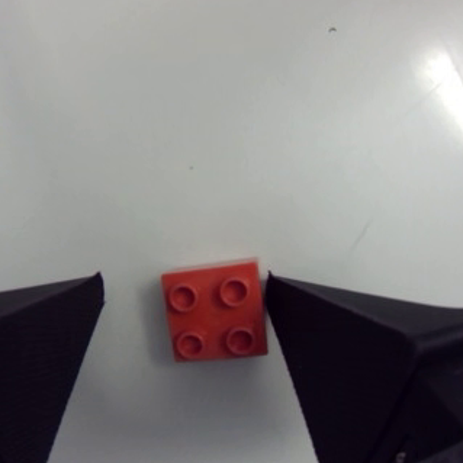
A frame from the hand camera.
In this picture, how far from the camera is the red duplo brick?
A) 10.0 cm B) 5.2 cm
A)
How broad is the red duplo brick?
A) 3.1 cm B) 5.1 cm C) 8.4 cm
A)
